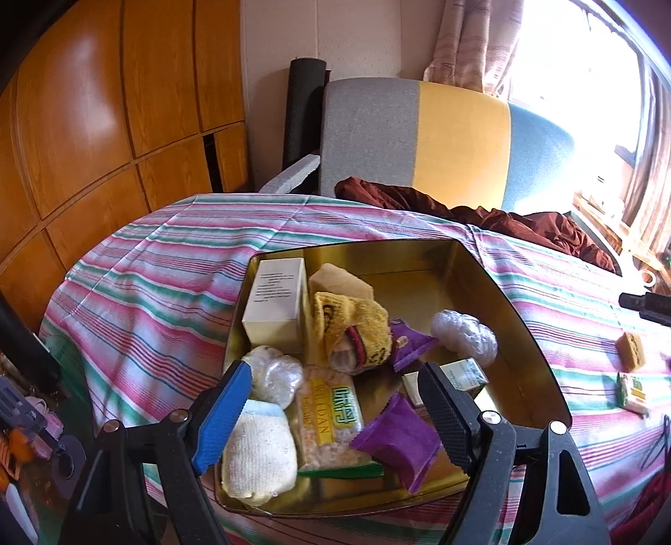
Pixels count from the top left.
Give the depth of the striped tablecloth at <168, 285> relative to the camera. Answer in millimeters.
343 millimeters

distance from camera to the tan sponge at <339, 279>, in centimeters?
25.6 centimeters

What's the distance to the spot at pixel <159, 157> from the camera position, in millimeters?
671 millimeters

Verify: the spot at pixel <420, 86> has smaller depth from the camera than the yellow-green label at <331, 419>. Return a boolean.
False

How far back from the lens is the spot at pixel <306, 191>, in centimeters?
103.0 centimeters

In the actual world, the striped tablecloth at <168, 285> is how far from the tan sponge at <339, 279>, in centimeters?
27.9 centimeters

